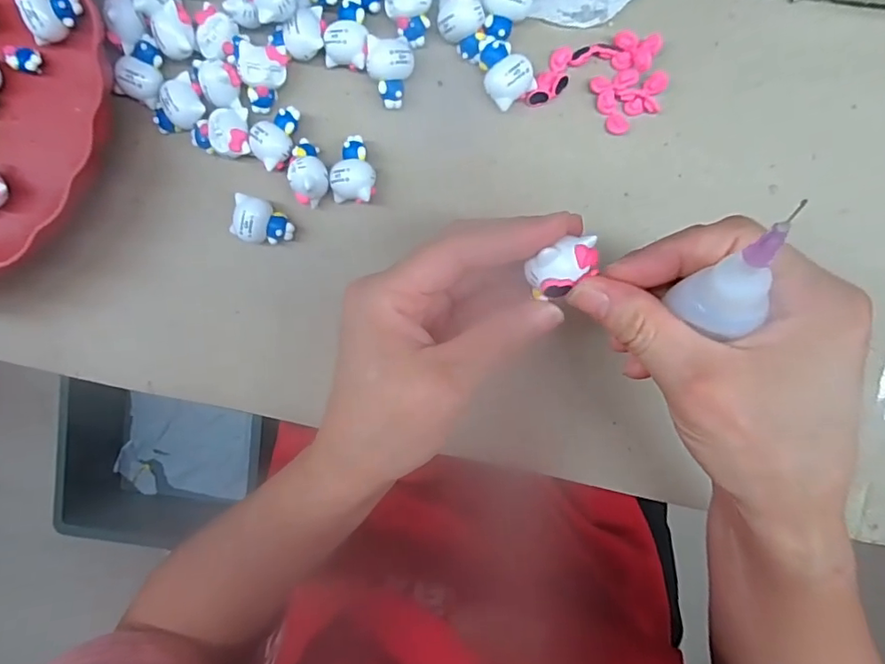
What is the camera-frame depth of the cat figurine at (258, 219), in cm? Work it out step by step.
Opposite edges: (232, 213), (295, 231)
Real size across the view ≈ 3.7 cm
Size in the image = sqrt((295 - 232)^2 + (231 - 213)^2) = 66 px
Focal length ≈ 540 px
Depth = focal length * real size / size in the image = 540 * 3.7 / 66 = 30.3 cm
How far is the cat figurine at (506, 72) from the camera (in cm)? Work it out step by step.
Opposite edges: (503, 41), (503, 111)
Real size across the view ≈ 3.7 cm
Size in the image = 111 - 41 = 70 px
Depth = focal length * real size / size in the image = 540 * 3.7 / 70 = 28.5 cm
